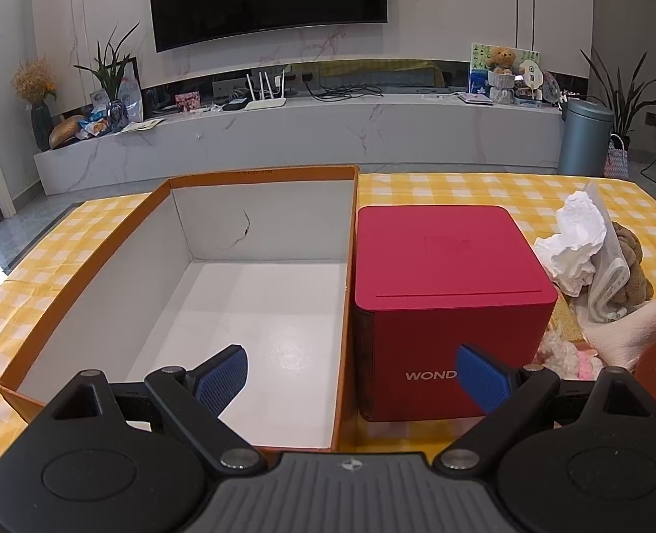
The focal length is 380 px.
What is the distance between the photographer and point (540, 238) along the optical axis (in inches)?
15.90

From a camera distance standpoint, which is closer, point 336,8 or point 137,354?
point 137,354

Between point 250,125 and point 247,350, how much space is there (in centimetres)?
153.4

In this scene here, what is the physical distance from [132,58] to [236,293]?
197.9cm

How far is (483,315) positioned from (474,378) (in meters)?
0.074

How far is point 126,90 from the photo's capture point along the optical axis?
1.716 meters

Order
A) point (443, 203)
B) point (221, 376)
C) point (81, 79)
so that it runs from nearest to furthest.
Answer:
point (221, 376), point (443, 203), point (81, 79)

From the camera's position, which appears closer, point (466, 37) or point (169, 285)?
point (169, 285)

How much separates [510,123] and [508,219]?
1.567m

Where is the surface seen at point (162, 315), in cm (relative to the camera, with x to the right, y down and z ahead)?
(-17.0, 5.0, 35.8)

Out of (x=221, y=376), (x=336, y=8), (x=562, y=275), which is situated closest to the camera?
(x=221, y=376)

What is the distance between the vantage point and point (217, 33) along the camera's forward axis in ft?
4.939

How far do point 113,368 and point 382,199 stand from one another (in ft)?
1.359

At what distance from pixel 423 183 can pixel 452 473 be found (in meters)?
0.556

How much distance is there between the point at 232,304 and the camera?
1.194ft

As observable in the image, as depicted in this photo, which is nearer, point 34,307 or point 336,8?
point 34,307

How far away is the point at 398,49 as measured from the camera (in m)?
1.574

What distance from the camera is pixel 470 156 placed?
63.87 inches

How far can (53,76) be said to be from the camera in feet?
5.491

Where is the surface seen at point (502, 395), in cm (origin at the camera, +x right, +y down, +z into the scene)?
(5.1, 3.9, 9.8)

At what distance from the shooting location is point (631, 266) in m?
0.278

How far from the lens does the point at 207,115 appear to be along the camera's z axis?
5.405ft

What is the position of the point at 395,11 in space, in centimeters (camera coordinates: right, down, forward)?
(29.8, -120.1, 146.0)
